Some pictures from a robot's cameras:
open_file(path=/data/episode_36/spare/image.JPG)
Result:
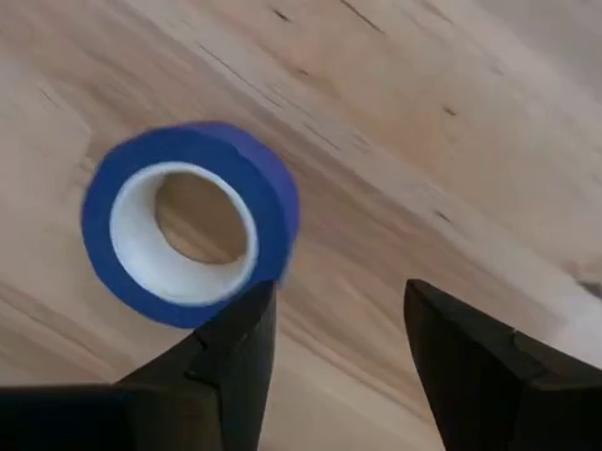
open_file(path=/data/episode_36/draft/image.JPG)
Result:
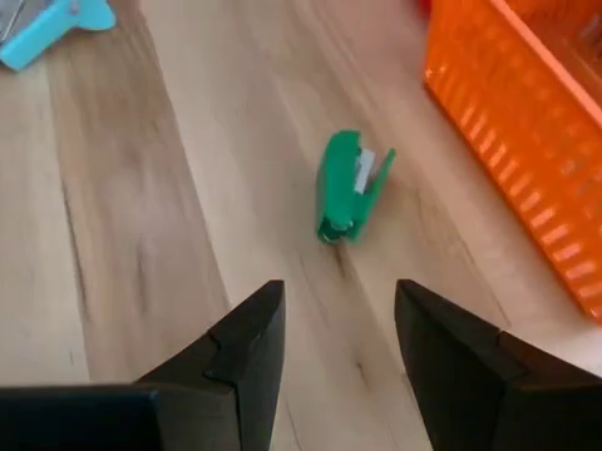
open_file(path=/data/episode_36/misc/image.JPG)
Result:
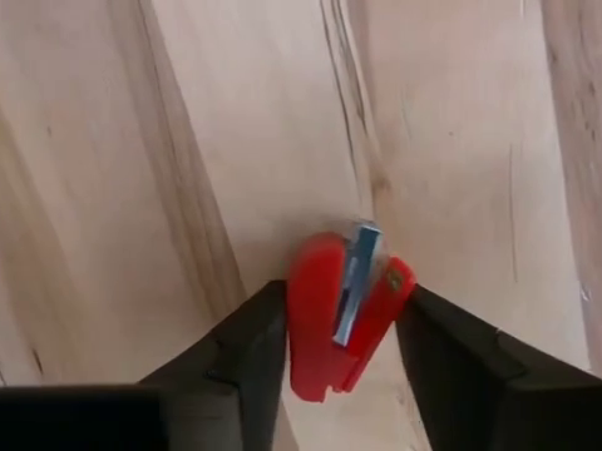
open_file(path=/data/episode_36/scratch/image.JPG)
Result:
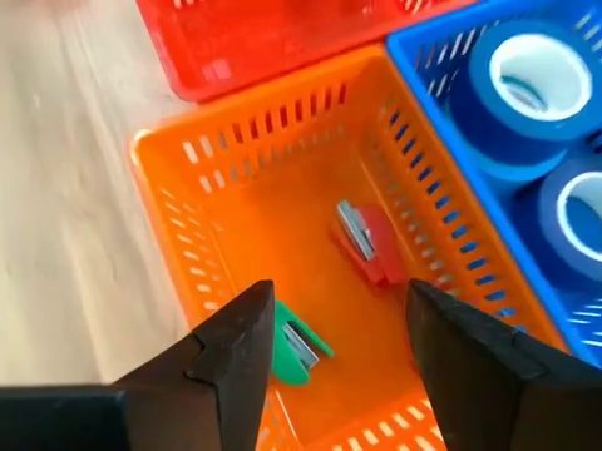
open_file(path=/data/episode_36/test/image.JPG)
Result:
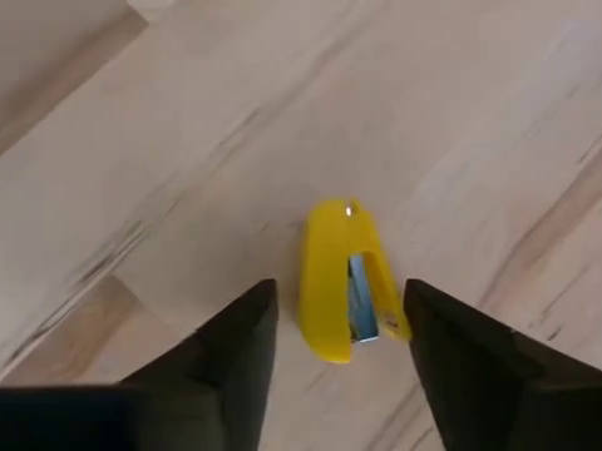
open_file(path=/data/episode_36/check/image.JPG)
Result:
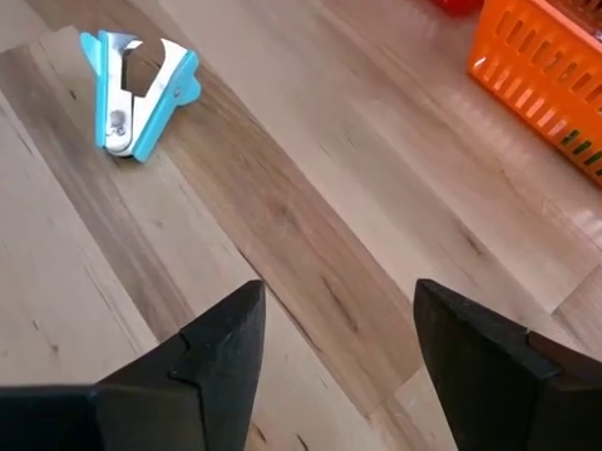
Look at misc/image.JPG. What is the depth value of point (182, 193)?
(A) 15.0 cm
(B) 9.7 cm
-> (B) 9.7 cm
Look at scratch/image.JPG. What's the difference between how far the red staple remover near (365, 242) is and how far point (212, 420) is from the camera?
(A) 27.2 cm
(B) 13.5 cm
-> (B) 13.5 cm
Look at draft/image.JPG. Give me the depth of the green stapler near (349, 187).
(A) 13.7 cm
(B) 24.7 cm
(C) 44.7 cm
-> (A) 13.7 cm
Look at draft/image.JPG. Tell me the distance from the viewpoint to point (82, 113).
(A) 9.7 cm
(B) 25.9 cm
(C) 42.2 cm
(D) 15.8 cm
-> (D) 15.8 cm
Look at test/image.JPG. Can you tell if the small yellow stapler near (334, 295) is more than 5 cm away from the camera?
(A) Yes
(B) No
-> (A) Yes
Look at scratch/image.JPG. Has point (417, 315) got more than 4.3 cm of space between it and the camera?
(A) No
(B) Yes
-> (B) Yes
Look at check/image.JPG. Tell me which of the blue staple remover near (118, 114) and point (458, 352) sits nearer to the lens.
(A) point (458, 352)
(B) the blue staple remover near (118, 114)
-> (A) point (458, 352)
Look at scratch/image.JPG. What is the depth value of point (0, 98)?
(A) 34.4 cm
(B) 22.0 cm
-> (B) 22.0 cm
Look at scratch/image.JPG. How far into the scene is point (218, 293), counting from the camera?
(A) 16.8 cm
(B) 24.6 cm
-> (A) 16.8 cm
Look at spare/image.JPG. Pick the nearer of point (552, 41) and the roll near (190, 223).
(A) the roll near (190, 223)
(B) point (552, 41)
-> (B) point (552, 41)
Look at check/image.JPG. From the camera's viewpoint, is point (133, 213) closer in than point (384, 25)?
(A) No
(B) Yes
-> (B) Yes
